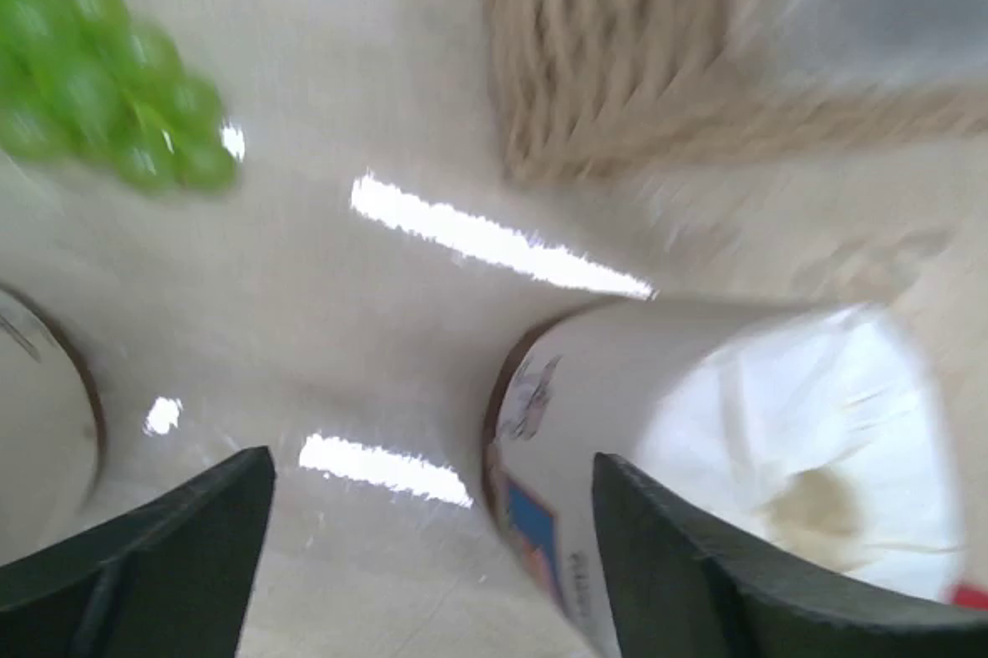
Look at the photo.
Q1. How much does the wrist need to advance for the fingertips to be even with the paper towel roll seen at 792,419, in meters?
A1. ~0.012 m

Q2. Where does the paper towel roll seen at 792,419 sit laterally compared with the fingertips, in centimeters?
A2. 8.6 cm to the right

